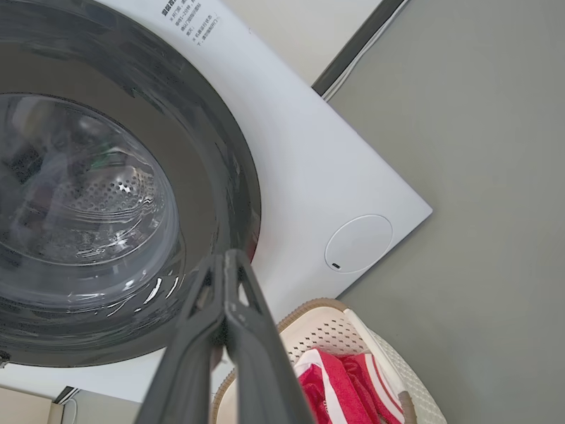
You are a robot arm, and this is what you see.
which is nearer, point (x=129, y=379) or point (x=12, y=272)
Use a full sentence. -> Weighing point (x=129, y=379) against point (x=12, y=272) for camera distance, the nearer is point (x=12, y=272).
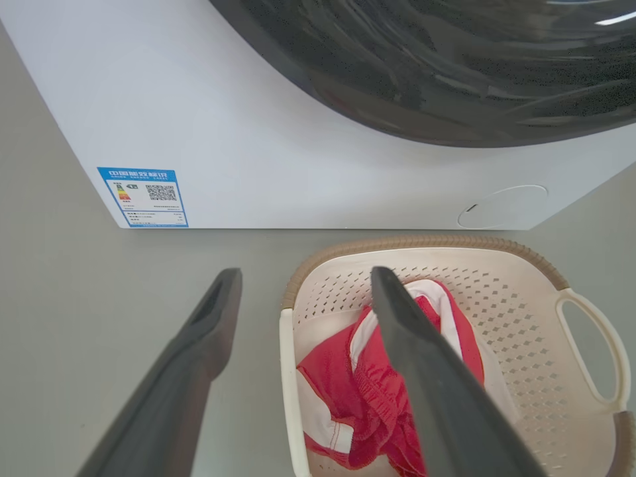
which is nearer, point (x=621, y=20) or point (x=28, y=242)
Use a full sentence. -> Weighing point (x=621, y=20) against point (x=28, y=242) for camera distance, the nearer is point (x=621, y=20).
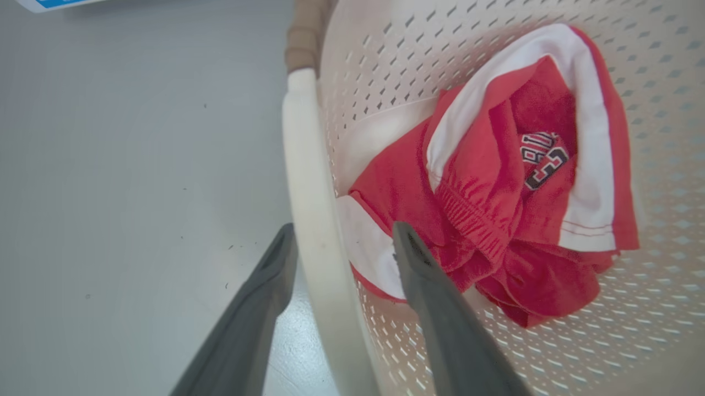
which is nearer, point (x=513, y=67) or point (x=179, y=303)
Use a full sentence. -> Weighing point (x=513, y=67) against point (x=179, y=303) for camera distance, the nearer is point (x=513, y=67).
